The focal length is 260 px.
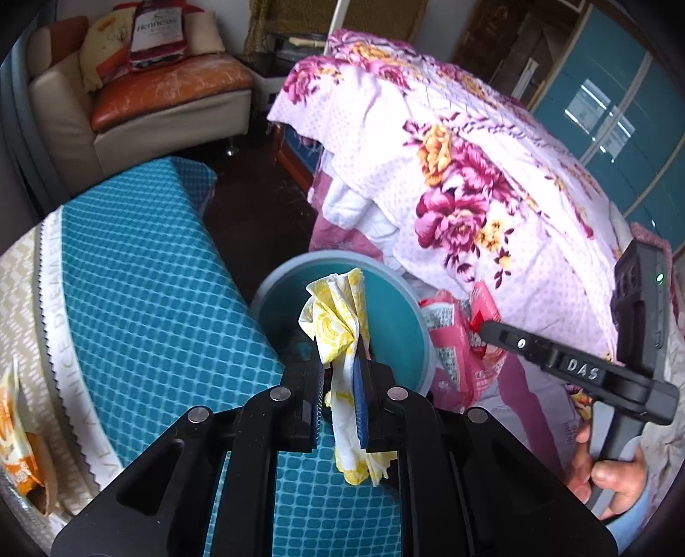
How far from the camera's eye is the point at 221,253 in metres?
0.830

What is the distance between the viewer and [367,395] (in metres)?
0.077

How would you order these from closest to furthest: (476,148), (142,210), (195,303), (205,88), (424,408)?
(424,408) < (195,303) < (142,210) < (476,148) < (205,88)

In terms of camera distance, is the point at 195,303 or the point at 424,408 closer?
the point at 424,408

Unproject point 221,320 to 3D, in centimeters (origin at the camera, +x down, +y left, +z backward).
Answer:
(3.6, 10.0, -21.5)

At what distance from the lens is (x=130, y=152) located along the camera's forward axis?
657 mm

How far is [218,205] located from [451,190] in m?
0.859

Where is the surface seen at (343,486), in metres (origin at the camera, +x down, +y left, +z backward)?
(0.171, -0.007, -0.168)

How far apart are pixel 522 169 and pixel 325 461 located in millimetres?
530

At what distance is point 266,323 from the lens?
32.4cm

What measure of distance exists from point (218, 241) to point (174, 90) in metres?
0.600

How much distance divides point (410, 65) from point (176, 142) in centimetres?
84.7

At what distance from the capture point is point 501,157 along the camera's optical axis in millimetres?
366

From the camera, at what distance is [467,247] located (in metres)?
0.336

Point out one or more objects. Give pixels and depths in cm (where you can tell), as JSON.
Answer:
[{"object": "round blue bin", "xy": [274, 287], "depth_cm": 30.9}, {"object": "crumpled yellow-and-white wrapper", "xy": [336, 317]}, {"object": "pink wrapper", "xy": [454, 343]}, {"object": "orange snack packet", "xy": [17, 437]}, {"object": "pink floral quilt", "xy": [471, 142], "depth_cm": 37.4}, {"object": "orange cushion", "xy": [171, 86], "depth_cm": 61.1}]

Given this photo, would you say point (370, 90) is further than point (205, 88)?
No

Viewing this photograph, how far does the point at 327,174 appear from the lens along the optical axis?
1.856 feet

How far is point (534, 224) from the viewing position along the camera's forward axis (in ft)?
0.988
